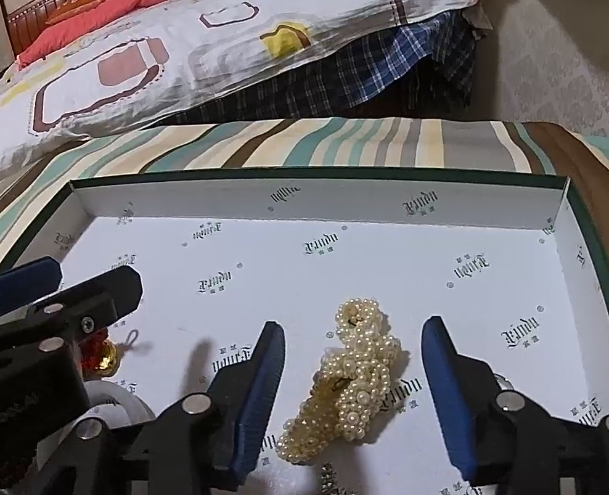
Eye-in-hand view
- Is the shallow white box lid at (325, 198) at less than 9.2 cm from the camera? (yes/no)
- No
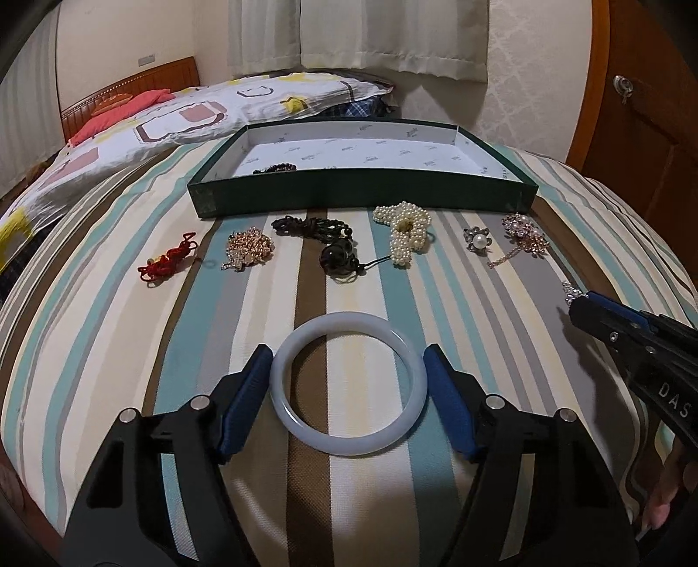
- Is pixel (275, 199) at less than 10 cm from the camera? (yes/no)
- No
